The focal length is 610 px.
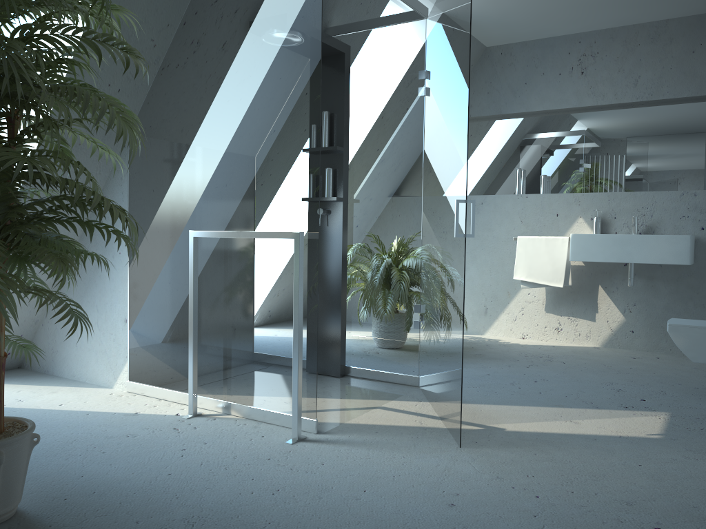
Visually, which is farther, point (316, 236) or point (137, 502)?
point (316, 236)

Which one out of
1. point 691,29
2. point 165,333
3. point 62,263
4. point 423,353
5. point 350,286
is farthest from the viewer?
point 691,29

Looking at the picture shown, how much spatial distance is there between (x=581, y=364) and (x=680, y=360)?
810mm

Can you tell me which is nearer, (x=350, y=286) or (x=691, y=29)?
(x=350, y=286)

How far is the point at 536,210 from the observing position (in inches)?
200

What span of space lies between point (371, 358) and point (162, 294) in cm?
127

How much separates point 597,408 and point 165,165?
8.17ft

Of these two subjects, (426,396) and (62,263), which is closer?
(62,263)

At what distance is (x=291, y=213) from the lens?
2646 millimetres

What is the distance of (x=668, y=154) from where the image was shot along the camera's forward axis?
4.68m

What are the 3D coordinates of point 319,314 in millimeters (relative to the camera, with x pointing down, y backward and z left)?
(306, -3738, 204)

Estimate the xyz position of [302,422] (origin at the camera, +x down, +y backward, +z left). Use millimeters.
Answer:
(684, -2644, 219)

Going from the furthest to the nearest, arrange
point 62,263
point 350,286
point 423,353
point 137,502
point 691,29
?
point 691,29
point 350,286
point 423,353
point 137,502
point 62,263

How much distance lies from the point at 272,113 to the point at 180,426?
143cm

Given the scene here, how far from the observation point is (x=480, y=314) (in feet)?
17.6

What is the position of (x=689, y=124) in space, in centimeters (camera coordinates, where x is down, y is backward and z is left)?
(-105, -459, -253)

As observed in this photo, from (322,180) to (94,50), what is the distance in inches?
75.1

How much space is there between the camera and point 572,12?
14.5 feet

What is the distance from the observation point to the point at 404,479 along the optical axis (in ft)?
7.00

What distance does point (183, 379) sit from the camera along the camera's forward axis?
303cm

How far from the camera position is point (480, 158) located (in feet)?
17.9

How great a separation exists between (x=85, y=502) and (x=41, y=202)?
0.95m

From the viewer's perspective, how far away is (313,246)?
2591 millimetres
